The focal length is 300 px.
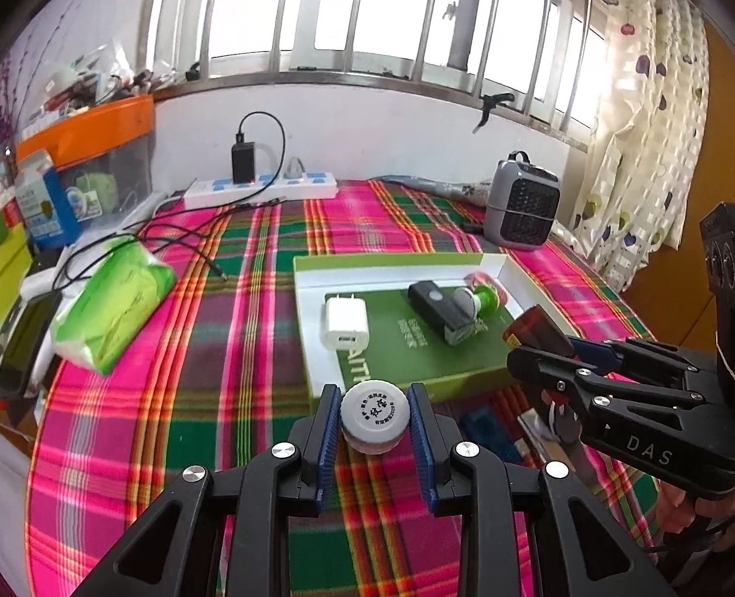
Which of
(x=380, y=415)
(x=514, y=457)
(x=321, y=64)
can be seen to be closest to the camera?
(x=380, y=415)

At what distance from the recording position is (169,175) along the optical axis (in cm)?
48.6

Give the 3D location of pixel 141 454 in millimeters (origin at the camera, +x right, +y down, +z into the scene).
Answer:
(-151, 100, 136)

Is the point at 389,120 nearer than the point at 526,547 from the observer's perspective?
No

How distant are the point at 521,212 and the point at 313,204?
0.309 metres

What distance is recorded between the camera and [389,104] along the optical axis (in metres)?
0.494

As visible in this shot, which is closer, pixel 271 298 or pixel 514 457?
pixel 514 457

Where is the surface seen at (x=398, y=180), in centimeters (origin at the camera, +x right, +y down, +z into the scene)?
(6.0, -23.4, 56.2)

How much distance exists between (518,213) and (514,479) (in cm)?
38.8

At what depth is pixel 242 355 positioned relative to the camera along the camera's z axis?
214mm

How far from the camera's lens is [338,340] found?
0.220 metres

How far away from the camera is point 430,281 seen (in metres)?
0.275

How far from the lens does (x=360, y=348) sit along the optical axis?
0.227 metres

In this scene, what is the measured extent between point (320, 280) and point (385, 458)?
172 mm

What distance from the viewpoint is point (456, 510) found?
5.9 cm

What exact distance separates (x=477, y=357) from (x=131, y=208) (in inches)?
23.35

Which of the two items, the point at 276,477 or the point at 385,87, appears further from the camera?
the point at 385,87

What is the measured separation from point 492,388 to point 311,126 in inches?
21.00

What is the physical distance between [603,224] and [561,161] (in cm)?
20.2

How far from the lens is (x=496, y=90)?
0.533 meters

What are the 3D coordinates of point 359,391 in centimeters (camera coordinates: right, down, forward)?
(-0.3, 3.6, 11.1)

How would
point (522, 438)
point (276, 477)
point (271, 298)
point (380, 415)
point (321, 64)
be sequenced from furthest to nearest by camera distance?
1. point (321, 64)
2. point (271, 298)
3. point (522, 438)
4. point (380, 415)
5. point (276, 477)

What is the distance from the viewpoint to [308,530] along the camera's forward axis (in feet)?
0.412
